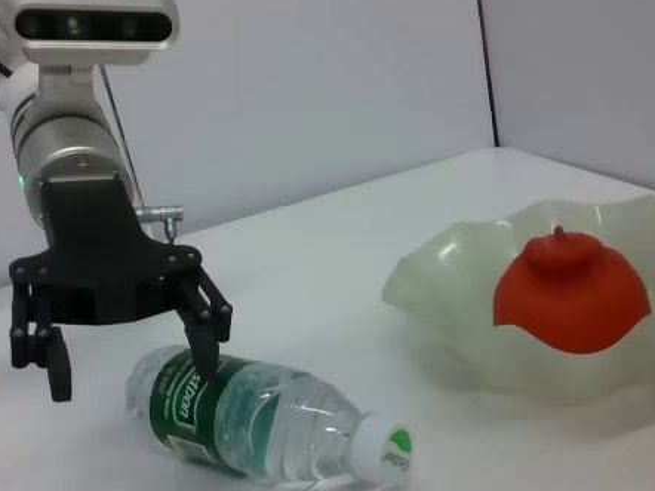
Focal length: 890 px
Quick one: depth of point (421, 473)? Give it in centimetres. 46.2
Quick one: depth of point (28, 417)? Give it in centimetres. 61.2
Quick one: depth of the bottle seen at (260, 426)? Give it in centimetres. 45.7
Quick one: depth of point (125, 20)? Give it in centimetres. 41.6
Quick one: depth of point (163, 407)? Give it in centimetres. 49.4
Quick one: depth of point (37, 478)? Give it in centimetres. 53.2
